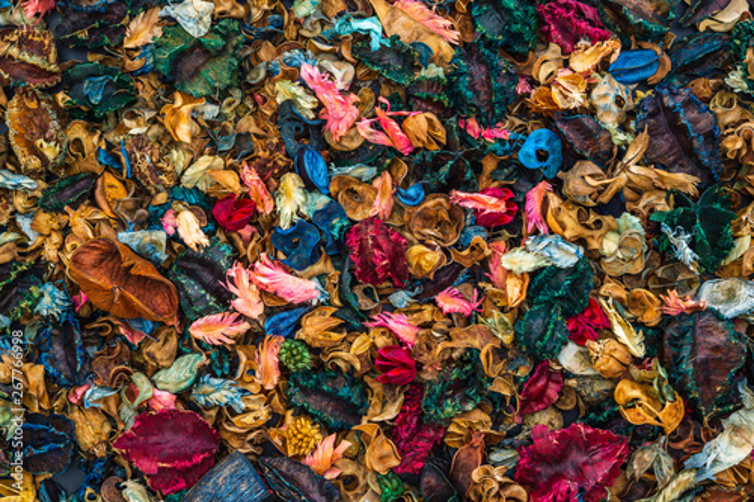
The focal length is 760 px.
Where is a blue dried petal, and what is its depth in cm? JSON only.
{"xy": [47, 443], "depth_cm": 37.9}
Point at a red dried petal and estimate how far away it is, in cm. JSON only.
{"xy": [171, 448], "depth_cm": 37.0}
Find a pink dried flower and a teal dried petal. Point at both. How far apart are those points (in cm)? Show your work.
Pink dried flower: pixel (332, 101), depth ≈ 37.6 cm
Teal dried petal: pixel (704, 359), depth ≈ 36.5 cm
Offset in the image plane ≈ 21.9 cm
Depth offset = 37.6 - 36.5 = 1.1 cm
Distance = √(offset in the image plane² + depth offset²) = √(21.9² + 1.1²) = 21.9 cm
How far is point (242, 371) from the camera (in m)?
0.377
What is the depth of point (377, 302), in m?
0.378
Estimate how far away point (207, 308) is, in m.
0.374
